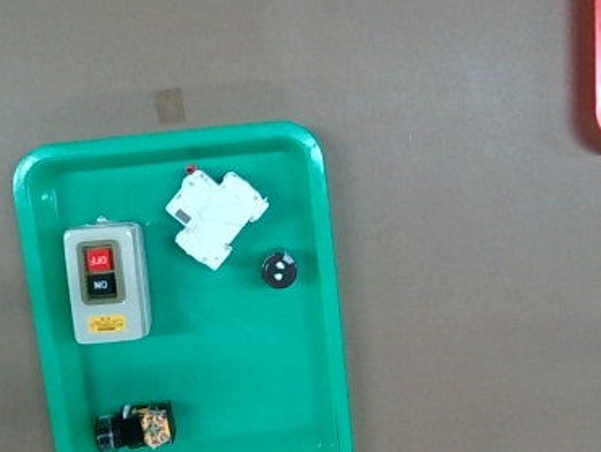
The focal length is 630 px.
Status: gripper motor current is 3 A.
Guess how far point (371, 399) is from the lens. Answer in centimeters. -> 59.1 cm.
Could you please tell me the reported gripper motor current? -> The gripper motor current is 3 A.
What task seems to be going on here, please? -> Possibly sorting or picking electrical parts
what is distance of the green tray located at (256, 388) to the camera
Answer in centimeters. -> 58.3 cm.
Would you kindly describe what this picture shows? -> A green tray on a brownish surface holds a grey ON/OFF switch box, a white device with a small red part, a small round black item and a black part with a yellowish end, while a red edge shows at the upper right.
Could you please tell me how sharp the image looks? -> Slightly soft and a bit grainy
